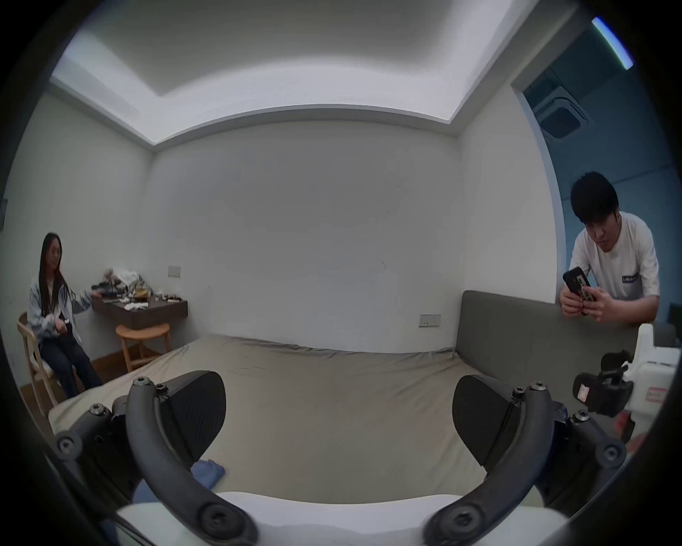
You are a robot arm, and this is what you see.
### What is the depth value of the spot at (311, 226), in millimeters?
1414 mm

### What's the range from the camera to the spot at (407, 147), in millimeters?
1397 mm

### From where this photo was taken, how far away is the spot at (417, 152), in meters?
1.395 m

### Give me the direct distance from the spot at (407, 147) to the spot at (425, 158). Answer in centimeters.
17.0 cm

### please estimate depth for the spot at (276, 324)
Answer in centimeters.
142.3 cm

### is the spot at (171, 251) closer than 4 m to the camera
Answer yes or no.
yes

